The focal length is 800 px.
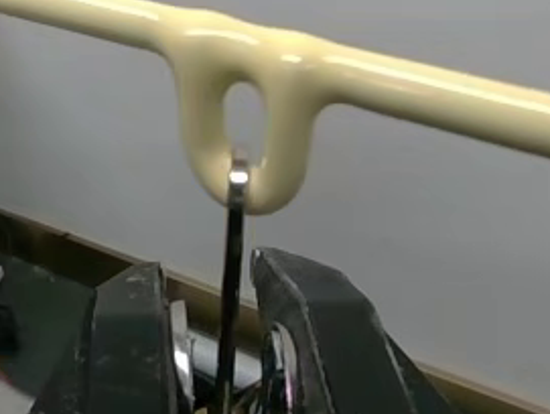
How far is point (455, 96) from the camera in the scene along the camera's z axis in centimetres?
8.6

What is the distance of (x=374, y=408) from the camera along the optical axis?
7.1cm

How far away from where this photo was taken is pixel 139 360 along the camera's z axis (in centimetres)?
7.3

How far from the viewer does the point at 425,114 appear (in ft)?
0.288

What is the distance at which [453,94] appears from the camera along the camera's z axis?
0.283ft

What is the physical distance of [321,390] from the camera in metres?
0.074

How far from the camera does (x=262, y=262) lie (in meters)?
0.098
